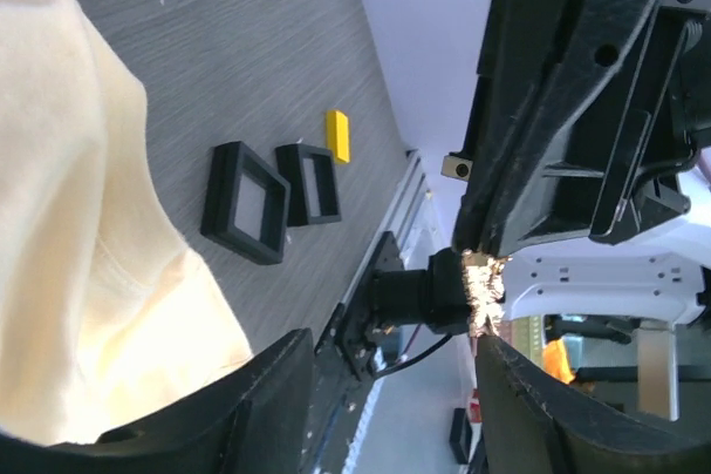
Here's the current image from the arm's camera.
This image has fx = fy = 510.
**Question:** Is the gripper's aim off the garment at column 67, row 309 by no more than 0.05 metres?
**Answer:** No.

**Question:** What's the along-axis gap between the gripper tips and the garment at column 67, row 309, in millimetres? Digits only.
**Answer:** 20

